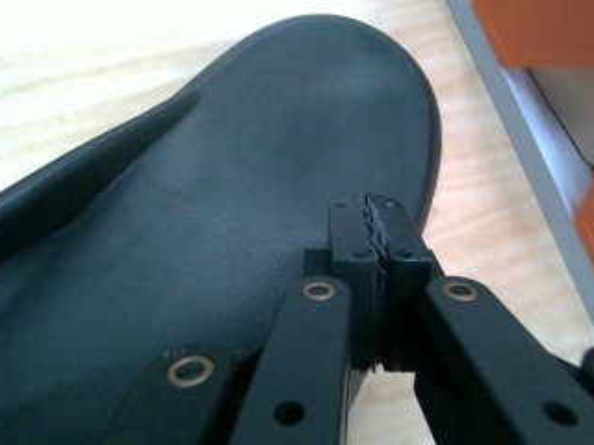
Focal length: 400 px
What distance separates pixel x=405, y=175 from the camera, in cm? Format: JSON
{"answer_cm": 14.4}
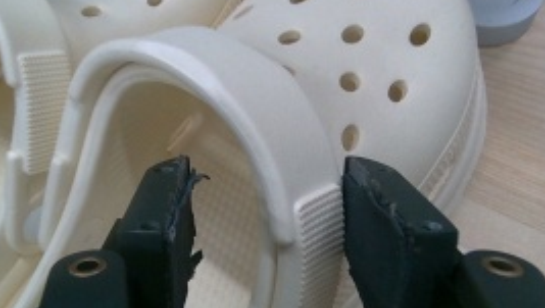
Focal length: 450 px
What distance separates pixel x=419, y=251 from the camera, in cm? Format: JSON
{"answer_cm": 7.0}
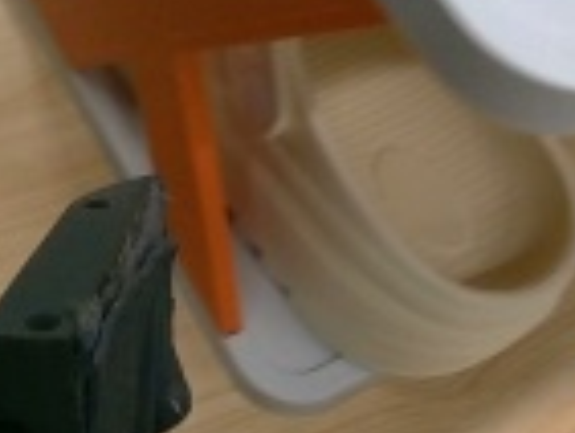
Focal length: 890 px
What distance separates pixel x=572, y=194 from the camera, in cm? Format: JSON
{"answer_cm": 26.2}
